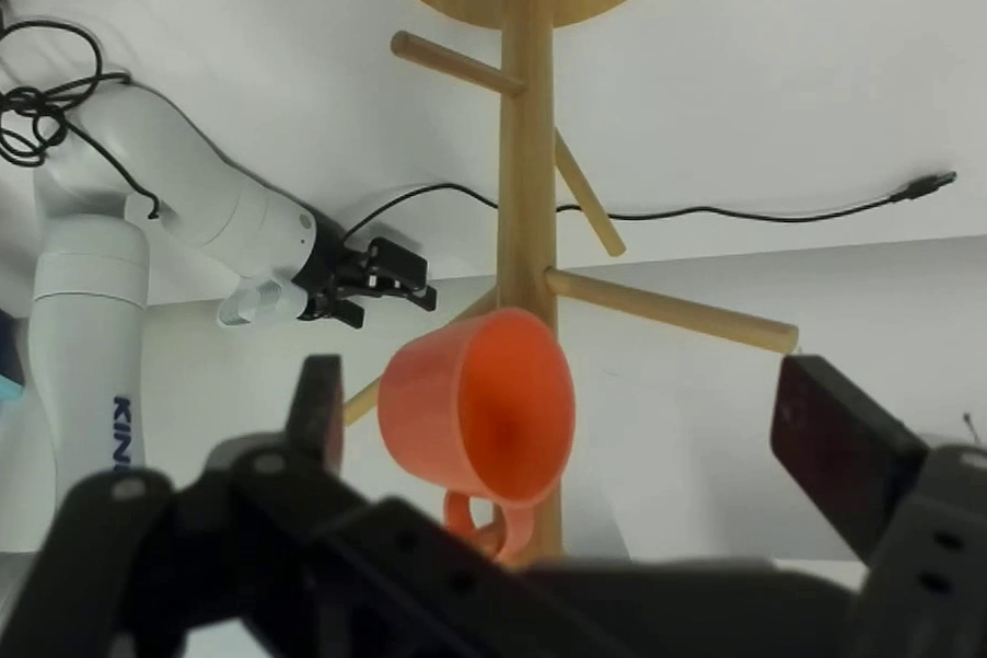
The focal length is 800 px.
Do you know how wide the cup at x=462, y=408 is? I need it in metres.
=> I'd put it at 0.061 m.
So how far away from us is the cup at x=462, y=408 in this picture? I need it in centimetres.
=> That's 23.6 cm.
